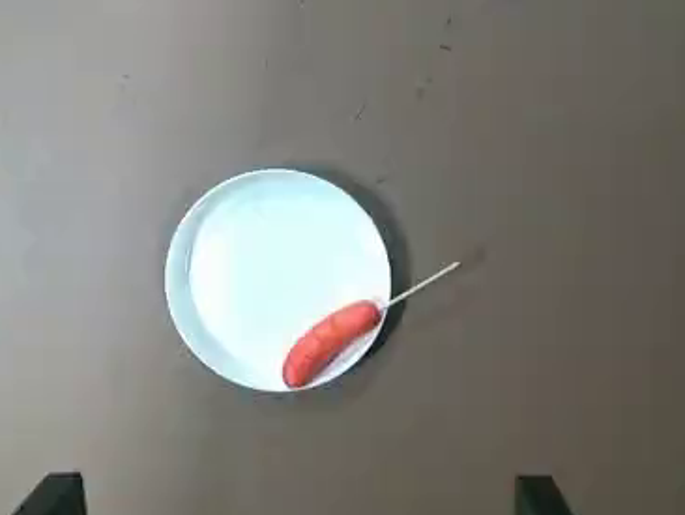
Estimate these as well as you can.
The gripper should back off from the plate seen at (x=277, y=248); which way should it move sideways? Right
Considering only the image's vertical axis, to reach the plate seen at (x=277, y=248), which way does the sausage need to move? Up
